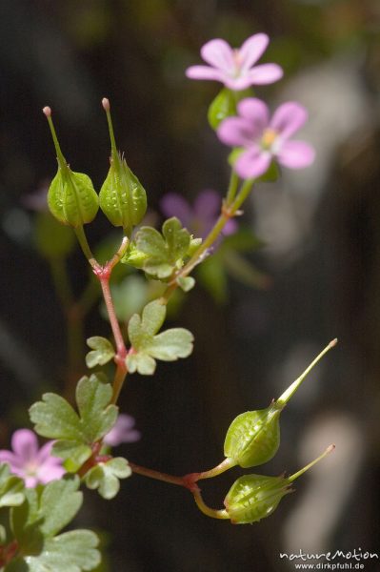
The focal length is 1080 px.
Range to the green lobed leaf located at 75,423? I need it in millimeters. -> Maybe 111 millimeters.
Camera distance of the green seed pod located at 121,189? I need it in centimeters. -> Roughly 11 centimeters.
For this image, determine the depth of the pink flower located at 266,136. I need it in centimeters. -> The camera is 11 centimeters from the pink flower located at 266,136.
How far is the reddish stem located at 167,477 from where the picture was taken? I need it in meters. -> It's roughly 0.11 meters from the lens.
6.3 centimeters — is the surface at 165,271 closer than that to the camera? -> No
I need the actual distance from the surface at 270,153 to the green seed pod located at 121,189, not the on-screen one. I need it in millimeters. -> Roughly 16 millimeters in a straight line.
